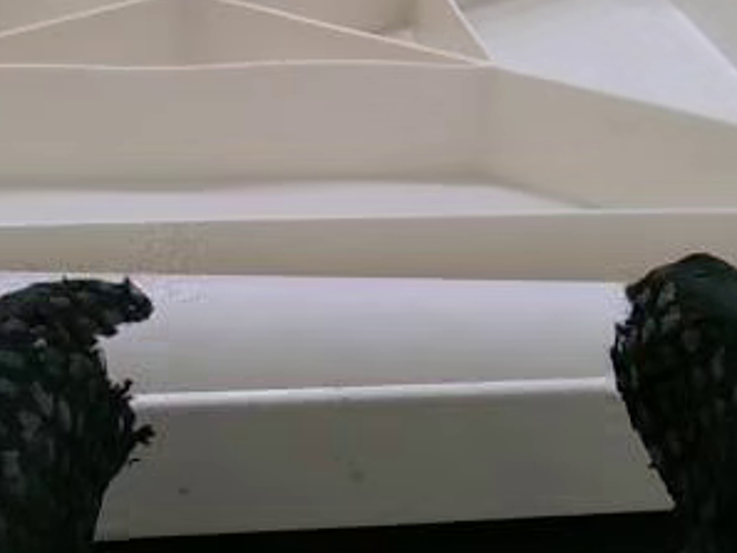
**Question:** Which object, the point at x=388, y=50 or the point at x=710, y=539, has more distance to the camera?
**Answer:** The point at x=388, y=50

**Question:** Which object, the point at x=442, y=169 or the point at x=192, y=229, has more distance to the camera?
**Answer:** The point at x=442, y=169

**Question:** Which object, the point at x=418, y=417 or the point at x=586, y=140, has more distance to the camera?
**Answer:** The point at x=586, y=140

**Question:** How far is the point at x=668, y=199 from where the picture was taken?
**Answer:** 0.28 m

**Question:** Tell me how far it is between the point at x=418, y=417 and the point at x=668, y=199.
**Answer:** 0.13 m

